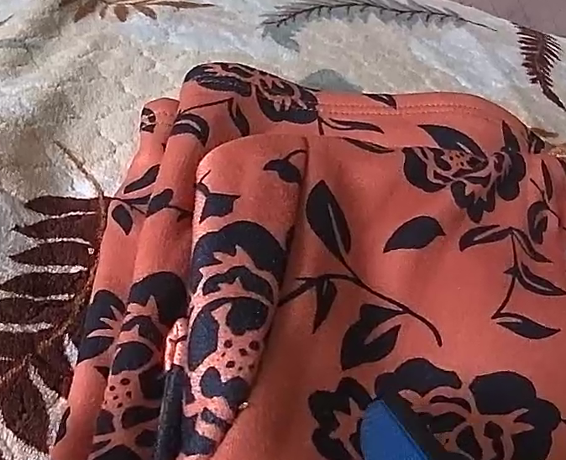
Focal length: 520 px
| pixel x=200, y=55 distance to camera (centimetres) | 31.6 |
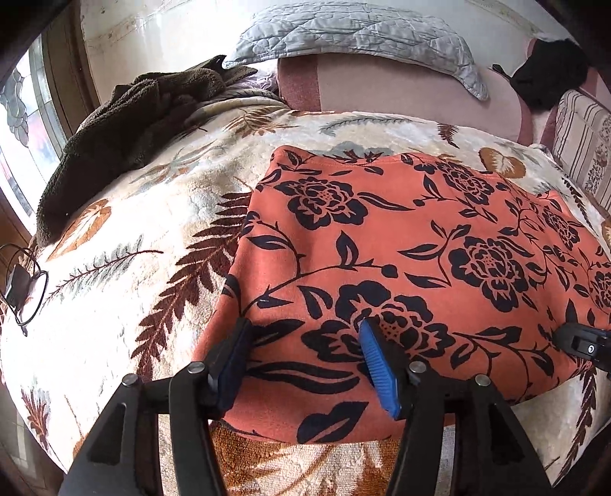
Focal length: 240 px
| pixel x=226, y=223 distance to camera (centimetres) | 20.8 |
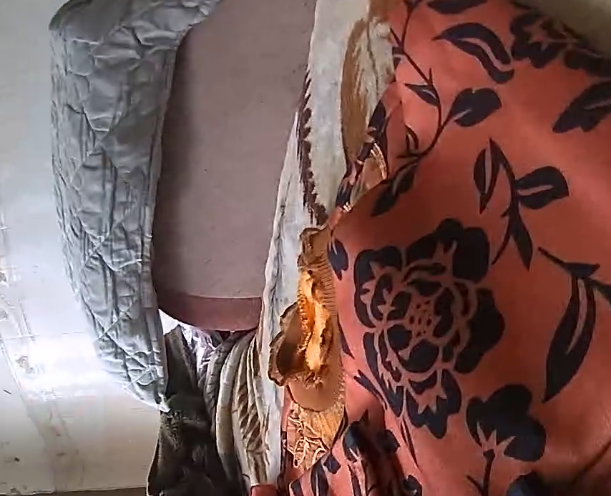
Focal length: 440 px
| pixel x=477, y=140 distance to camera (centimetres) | 15.2 |
